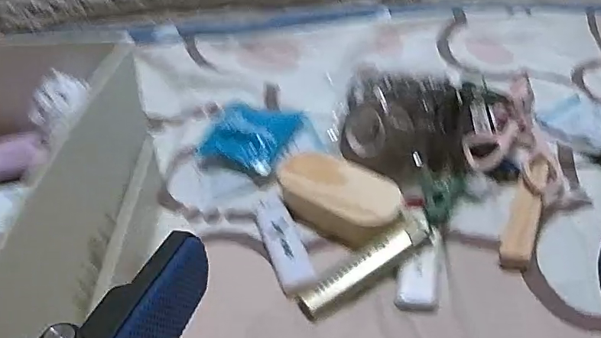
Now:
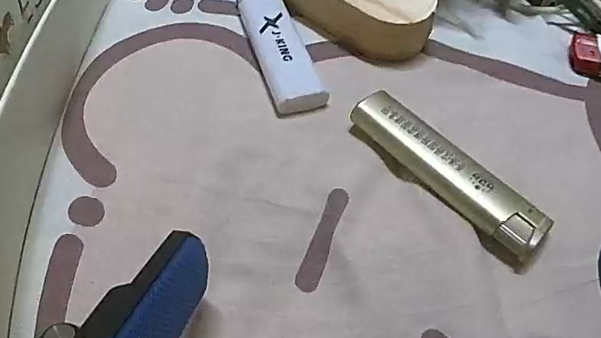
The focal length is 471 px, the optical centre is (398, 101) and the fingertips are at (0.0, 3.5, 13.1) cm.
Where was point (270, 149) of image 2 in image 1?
[281, 316]
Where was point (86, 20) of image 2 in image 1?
[142, 230]
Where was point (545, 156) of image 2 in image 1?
[486, 298]
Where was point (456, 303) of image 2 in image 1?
out of view
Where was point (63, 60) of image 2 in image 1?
[131, 263]
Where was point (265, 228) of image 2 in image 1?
out of view
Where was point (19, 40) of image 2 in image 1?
[103, 255]
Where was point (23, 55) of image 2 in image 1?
[106, 266]
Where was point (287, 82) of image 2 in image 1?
[291, 271]
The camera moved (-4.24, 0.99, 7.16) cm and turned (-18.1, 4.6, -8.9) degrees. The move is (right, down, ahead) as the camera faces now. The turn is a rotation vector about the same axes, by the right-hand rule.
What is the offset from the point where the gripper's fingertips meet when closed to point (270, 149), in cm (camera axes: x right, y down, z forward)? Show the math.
In image 1: (281, 316)
Lens distortion: too large to triangulate
Estimated depth ≈ 16.1 cm
Right of the camera = (x - centre x) × depth / focal length = (270 - 398) × 16.1 / 471 = -4.4 cm
Down from the camera = (y - centre y) × depth / focal length = (149 - 101) × 16.1 / 471 = 1.6 cm
From the fingertips = (right, down, depth) - fingertips = (-4.4, 1.6, 16.1) - (0.0, 3.5, 13.1) = (-4.4, -1.9, 3.0) cm
Between the fingers? no
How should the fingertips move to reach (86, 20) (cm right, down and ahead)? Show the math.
In image 1: (142, 230)
Lens distortion: too large to triangulate
Estimated depth ≈ 16.9 cm
Right of the camera ≈ -13.5 cm
Down from the camera ≈ -3.5 cm
From the fingertips = (right, down, depth) - fingertips = (-13.5, -3.5, 16.9) - (0.0, 3.5, 13.1) = (-13.5, -7.0, 3.8) cm
Between the fingers? no
